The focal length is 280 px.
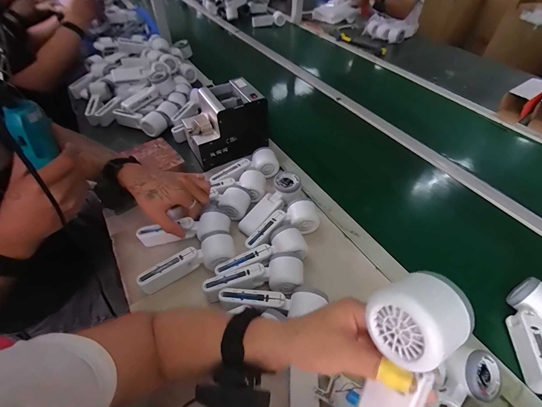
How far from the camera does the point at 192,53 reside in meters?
1.069

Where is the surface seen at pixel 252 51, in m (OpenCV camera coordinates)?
(-0.084, -0.684, 1.276)

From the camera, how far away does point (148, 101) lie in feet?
2.511

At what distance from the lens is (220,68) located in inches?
47.19

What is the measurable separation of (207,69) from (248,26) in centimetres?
40.7

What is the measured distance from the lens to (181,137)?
742mm

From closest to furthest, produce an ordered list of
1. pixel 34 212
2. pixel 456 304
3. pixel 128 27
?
pixel 456 304 < pixel 34 212 < pixel 128 27

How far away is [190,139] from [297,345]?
1.776 ft

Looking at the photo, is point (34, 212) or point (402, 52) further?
point (402, 52)

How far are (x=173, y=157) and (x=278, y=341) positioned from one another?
50.5cm

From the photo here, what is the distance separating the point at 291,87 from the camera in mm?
1672

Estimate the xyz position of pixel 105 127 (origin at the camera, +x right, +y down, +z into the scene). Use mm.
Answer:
(-441, -204, 758)

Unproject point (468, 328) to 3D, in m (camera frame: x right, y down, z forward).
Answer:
(0.139, 0.088, 0.200)

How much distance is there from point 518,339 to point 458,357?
137 mm

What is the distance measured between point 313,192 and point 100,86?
66.8cm

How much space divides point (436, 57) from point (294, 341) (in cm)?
213.6

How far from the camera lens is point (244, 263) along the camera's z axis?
0.483 meters

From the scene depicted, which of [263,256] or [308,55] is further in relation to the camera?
[308,55]

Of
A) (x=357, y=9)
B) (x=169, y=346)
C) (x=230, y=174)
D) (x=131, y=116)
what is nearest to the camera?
(x=169, y=346)

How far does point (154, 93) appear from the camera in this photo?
76.9 cm

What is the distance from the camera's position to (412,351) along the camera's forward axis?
0.197 meters

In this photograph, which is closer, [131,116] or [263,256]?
[263,256]

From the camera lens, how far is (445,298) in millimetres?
205
